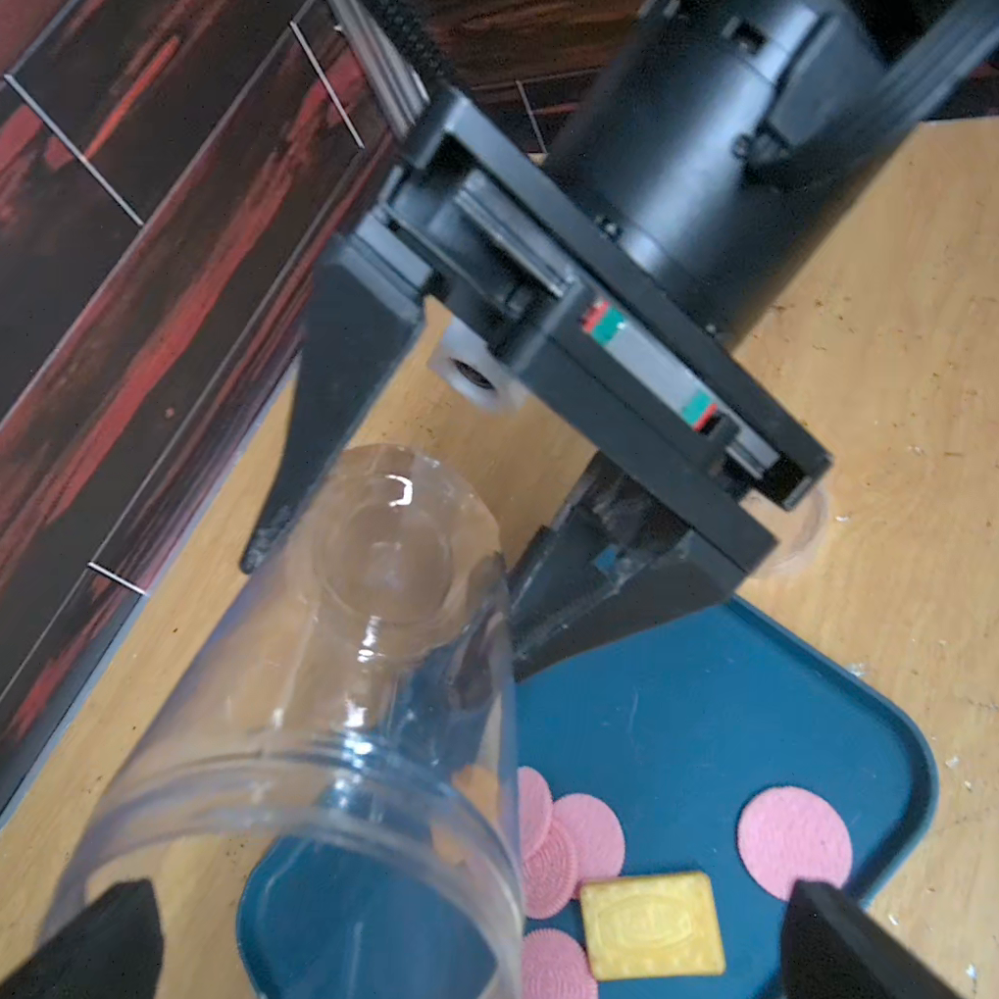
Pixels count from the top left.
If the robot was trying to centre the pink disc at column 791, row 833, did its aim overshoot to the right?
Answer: no
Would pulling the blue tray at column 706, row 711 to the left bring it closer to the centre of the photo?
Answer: yes
